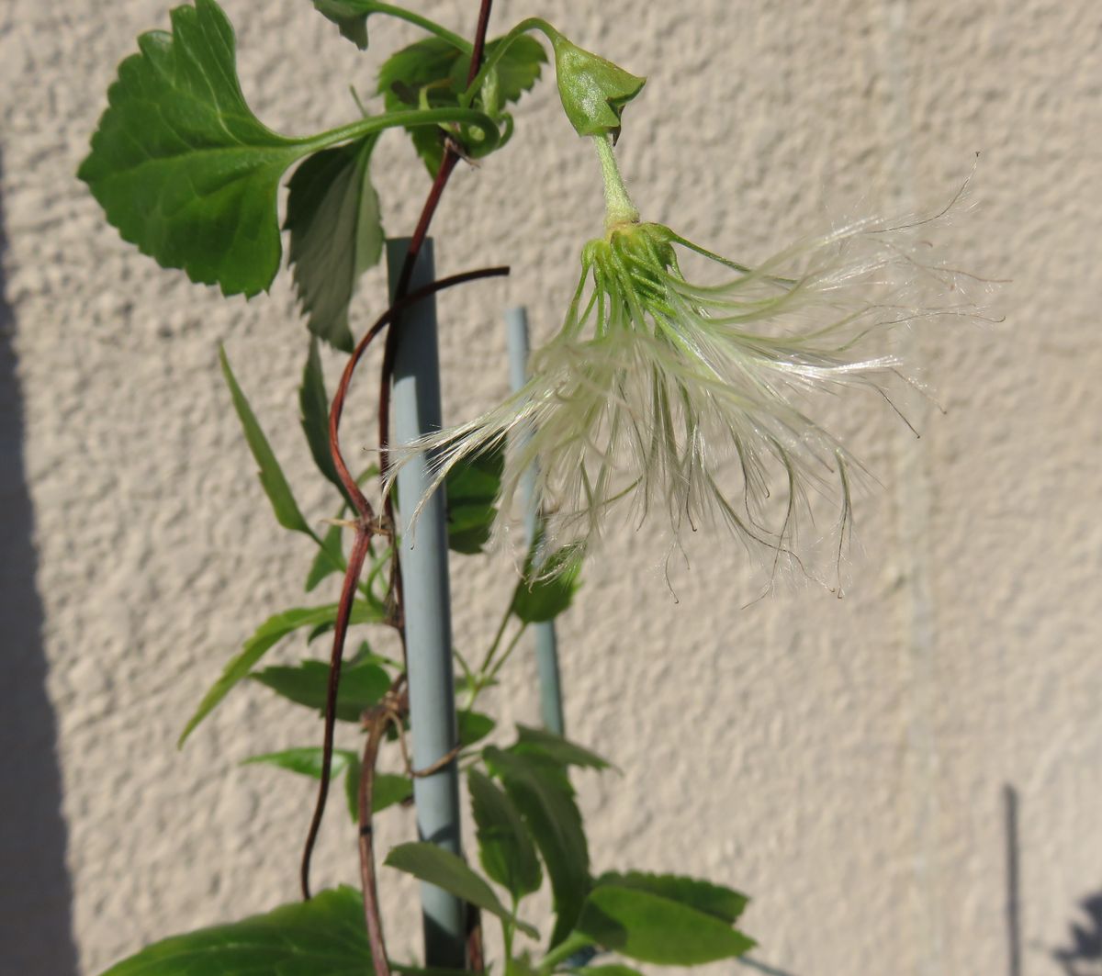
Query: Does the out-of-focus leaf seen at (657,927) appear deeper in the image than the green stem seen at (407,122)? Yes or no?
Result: Yes.
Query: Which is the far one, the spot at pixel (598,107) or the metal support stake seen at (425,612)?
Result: metal support stake seen at (425,612)
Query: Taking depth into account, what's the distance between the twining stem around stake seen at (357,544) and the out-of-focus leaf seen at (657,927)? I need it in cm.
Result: 12
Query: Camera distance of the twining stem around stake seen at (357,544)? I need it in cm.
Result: 27
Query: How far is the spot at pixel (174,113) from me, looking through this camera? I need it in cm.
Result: 26
